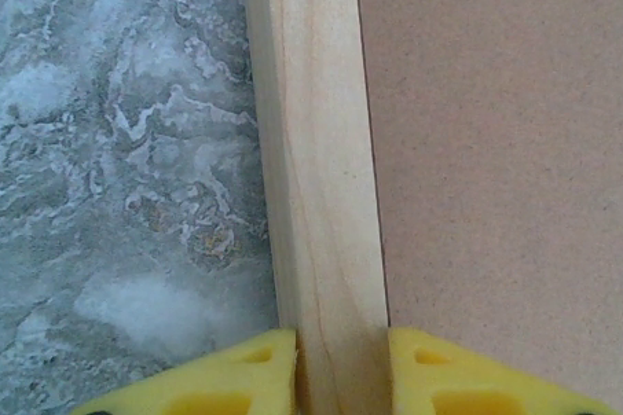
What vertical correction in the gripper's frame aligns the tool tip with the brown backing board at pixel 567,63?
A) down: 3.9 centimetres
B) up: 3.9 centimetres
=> B) up: 3.9 centimetres
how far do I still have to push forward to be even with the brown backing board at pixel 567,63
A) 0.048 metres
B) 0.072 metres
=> A) 0.048 metres
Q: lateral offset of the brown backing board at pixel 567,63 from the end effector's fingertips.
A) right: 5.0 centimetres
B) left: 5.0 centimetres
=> A) right: 5.0 centimetres
